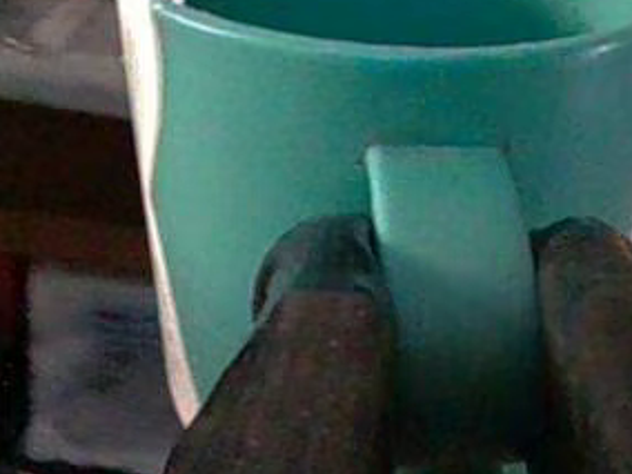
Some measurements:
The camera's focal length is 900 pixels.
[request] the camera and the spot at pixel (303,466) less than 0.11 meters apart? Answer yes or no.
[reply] yes
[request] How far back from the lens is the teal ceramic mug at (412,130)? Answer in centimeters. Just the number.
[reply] 9.3
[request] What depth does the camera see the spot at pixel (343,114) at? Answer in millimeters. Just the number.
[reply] 93
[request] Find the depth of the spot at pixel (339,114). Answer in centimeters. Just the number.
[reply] 9.3
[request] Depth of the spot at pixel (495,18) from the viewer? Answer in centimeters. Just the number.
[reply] 16.5
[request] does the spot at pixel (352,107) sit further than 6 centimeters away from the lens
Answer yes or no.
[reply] yes
